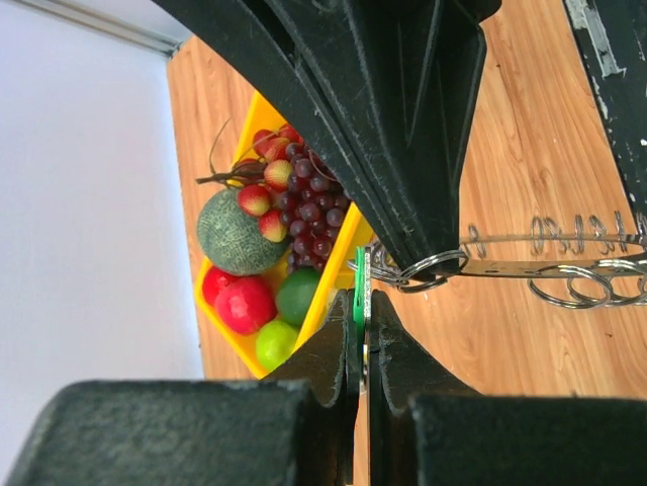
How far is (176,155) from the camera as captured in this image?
913mm

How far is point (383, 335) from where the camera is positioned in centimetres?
10.2

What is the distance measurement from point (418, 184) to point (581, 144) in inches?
12.66

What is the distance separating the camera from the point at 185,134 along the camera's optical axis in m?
0.871

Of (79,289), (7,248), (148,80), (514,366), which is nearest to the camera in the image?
(514,366)

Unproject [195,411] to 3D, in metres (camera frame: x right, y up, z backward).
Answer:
(-0.010, -0.013, -0.034)

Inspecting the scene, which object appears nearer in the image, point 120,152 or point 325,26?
point 325,26

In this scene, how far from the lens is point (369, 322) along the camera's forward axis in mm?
111

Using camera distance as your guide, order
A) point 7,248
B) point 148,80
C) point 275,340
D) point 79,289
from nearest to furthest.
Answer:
point 275,340 < point 7,248 < point 79,289 < point 148,80

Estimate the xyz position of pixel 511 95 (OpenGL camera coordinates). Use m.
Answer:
(0.180, 0.142, -0.404)

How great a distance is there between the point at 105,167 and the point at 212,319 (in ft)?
1.207

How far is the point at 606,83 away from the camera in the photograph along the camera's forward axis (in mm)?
343

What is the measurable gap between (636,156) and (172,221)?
2.511ft

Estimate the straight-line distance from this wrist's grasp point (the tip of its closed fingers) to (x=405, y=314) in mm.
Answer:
352

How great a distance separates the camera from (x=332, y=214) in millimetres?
471

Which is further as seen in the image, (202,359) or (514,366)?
(202,359)

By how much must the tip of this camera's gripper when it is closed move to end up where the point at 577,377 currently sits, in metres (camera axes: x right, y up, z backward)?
(0.205, -0.097, -0.205)

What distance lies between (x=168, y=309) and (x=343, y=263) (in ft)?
1.478

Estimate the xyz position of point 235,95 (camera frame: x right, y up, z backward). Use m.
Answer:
(-0.145, 0.245, -0.747)

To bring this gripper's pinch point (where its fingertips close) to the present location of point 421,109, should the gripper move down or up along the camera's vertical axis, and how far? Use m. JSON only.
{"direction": "up", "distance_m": 0.056}

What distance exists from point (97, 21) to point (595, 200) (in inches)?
35.94

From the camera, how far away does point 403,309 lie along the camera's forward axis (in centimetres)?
48.9

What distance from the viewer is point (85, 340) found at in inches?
28.25

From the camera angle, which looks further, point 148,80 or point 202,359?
point 148,80

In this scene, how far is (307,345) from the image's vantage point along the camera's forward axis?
0.315ft

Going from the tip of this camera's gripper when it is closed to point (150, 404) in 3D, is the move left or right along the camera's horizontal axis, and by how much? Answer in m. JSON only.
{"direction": "left", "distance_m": 0.027}

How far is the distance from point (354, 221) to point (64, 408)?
17.12 inches
